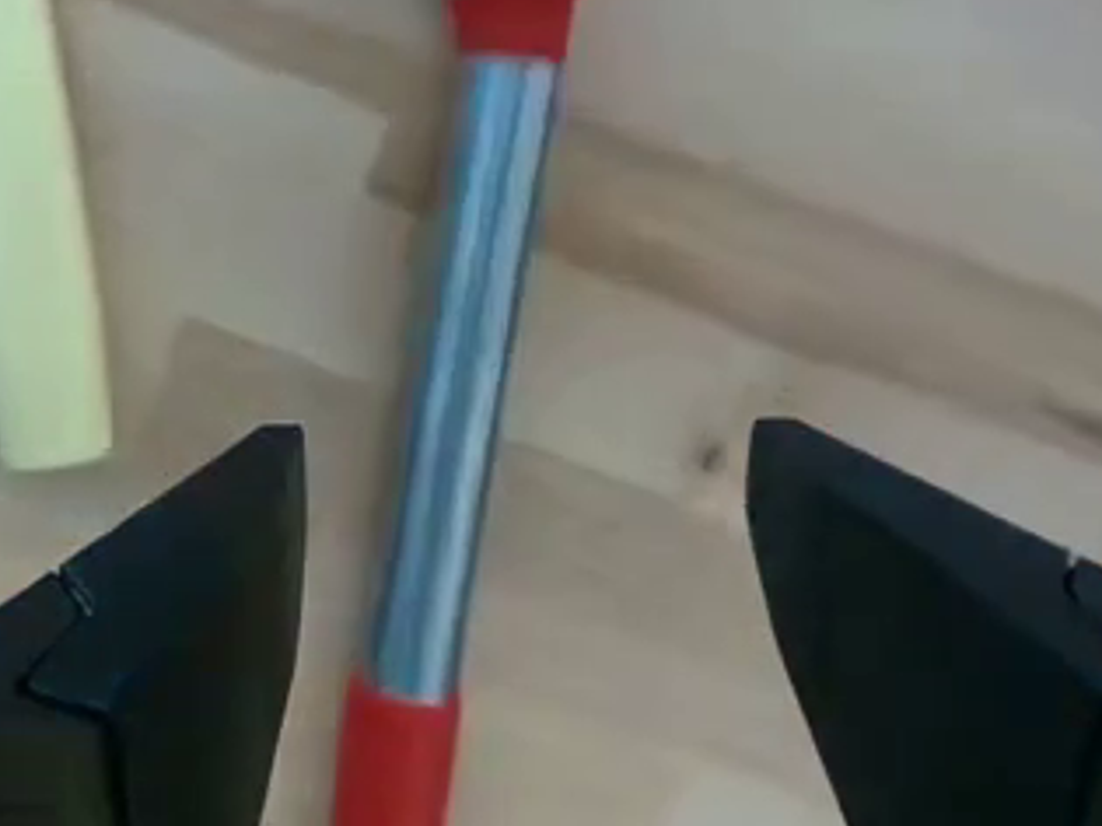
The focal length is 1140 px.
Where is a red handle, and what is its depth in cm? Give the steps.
Position in the image: (397, 733)
Opposite edges: (336, 799), (447, 812)
Size in the image = sqrt((447 - 336)**2 + (812 - 799)**2) = 112 px
Real size ~ 2.0 cm
Distance from the camera = focal length * real size / size in the image = 1140 * 2.0 / 112 = 20.4 cm
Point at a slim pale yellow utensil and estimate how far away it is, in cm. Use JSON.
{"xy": [33, 260], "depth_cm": 18.8}
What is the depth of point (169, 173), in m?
0.191
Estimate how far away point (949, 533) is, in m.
0.082
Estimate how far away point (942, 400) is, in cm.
20.4
